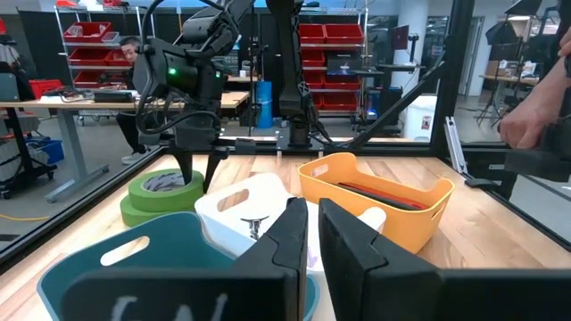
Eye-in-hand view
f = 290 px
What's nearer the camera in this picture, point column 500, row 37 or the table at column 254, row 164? The table at column 254, row 164
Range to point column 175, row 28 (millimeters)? 4643 mm
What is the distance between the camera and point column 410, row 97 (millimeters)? 710 mm
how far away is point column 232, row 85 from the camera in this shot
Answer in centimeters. 409.1 cm
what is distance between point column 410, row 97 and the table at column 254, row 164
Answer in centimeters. 41.8 cm
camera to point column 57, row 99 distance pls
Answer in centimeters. 207.4 cm
